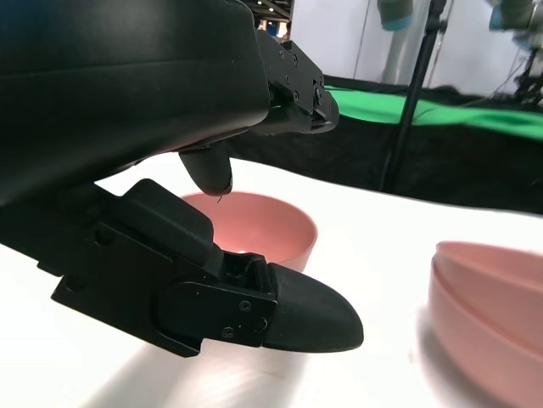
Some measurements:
Are the camera and the spot at (189, 282) separated by more than 20 cm?
=> no
What's the camera's distance to the spot at (338, 388)? Tell me briefly.
=> Looks like 18.6 cm.
Check which of the spot at (498, 160) and the spot at (355, 41) is farther from the camera. Tell me briefly.
=> Probably the spot at (355, 41).
Which is farther away in this picture, the spot at (189, 389) or the spot at (405, 71)? Answer in a sentence.
=> The spot at (405, 71) is the more distant one.
Can you tell how far the spot at (348, 393) is from the camera? Tell me briefly.
=> 18.4 cm or so.
Measure the spot at (405, 71) to the spot at (189, 389), straight line. Tell me briefly.
=> Estimated: 175.9 cm.
